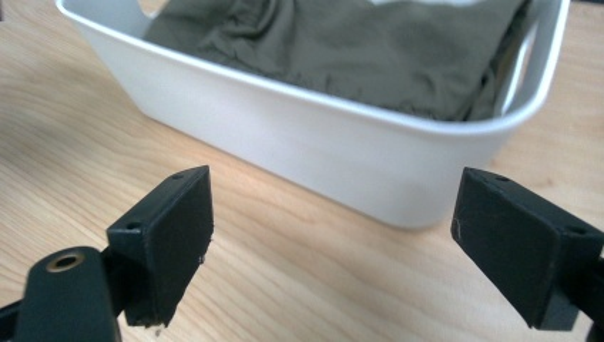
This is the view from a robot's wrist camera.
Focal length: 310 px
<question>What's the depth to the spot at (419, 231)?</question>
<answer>18.2 centimetres</answer>
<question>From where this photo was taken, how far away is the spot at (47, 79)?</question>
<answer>30.8 centimetres</answer>
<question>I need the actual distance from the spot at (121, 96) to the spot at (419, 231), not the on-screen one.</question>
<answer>27.4 centimetres</answer>
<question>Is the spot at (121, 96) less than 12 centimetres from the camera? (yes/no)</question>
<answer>no</answer>
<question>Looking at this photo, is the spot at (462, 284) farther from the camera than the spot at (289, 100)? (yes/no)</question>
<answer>yes</answer>
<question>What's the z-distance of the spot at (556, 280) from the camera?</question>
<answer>6.2 centimetres</answer>
